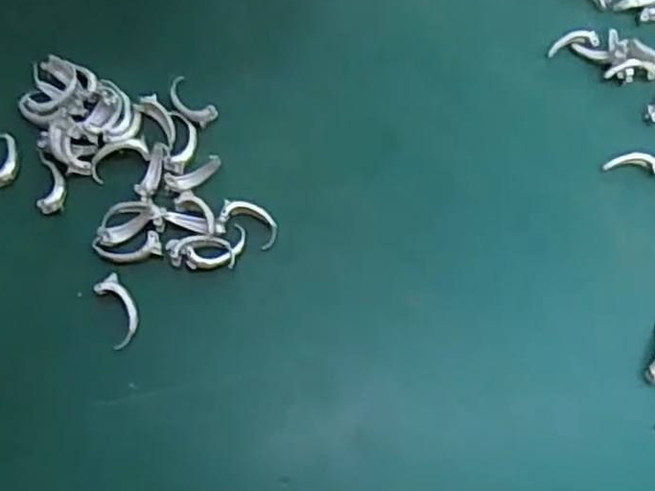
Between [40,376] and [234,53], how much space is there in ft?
0.428

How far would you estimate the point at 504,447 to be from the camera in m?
0.227

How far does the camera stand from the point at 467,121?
0.861 feet

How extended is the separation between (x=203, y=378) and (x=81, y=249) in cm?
5.9

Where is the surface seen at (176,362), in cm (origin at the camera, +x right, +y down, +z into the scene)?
(-4.8, 3.7, 23.4)

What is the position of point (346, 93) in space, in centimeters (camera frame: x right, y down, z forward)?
(0.7, -5.6, 26.5)

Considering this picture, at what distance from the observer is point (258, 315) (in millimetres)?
239

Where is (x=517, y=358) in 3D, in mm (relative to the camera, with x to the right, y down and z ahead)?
(61, 36, 234)

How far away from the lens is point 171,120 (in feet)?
0.839

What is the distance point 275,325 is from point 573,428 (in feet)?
0.323

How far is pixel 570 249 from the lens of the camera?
24.4 centimetres

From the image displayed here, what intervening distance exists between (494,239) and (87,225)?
0.448 feet

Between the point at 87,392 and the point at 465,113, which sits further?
the point at 465,113

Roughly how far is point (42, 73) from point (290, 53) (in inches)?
3.50

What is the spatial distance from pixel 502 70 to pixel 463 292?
8.9cm

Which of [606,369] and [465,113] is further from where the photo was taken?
[465,113]

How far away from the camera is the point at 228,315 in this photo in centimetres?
23.8

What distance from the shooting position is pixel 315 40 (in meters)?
0.272

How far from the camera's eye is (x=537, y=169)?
0.838 feet

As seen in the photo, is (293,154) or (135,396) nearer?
(135,396)

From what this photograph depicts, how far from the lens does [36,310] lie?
0.771 feet
